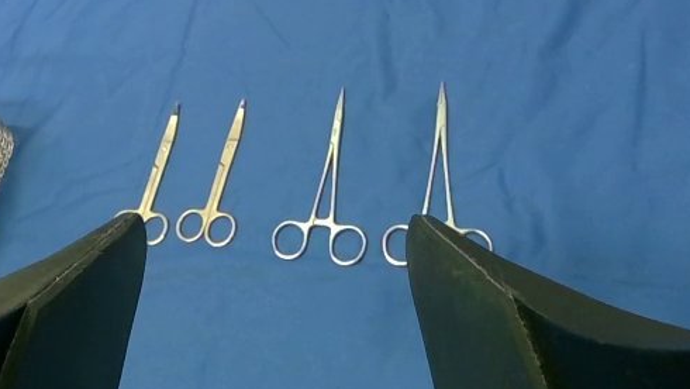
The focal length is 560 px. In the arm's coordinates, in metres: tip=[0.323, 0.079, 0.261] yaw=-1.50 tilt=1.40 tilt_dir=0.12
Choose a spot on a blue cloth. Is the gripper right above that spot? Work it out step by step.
Blue cloth: pixel (571, 23)
Going straight down, the gripper lands at: (376, 365)
Error right in the image ≈ 0.184 m
Error up in the image ≈ 0.259 m
Image right, in the arm's axes = (cos(yaw), sin(yaw)) = (cos(-1.50), sin(-1.50)) = (0.071, -0.997)
Image up, in the arm's axes = (-sin(yaw), cos(yaw)) = (0.997, 0.071)
Move = error right × image right + error up × image up = 0.184 × (0.071, -0.997) + 0.259 × (0.997, 0.071) = (0.271, -0.165) m
Goal = tip + move = (0.323, 0.079) + (0.271, -0.165) = (0.594, -0.086) m
Length of the move = √(0.271² + (-0.165)²) = 0.317 m
Lined up (within 0.02 m)? 0.317 ≥ 0.02, so no
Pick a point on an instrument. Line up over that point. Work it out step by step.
Instrument: pixel (311, 220)
Going straight down, the gripper lands at: (376, 365)
Error right in the image ≈ -0.041 m
Error up in the image ≈ 0.107 m
Image right, in the arm's axes = (cos(yaw), sin(yaw)) = (cos(-1.50), sin(-1.50)) = (0.071, -0.997)
Image up, in the arm's axes = (-sin(yaw), cos(yaw)) = (0.997, 0.071)
Move = error right × image right + error up × image up = -0.041 × (0.071, -0.997) + 0.107 × (0.997, 0.071) = (0.104, 0.048) m
Goal = tip + move = (0.323, 0.079) + (0.104, 0.048) = (0.427, 0.127) m
Length of the move = √(0.104² + 0.048²) = 0.115 m
Lined up before moving (within 0.02 m)? 0.115 ≥ 0.02, so no
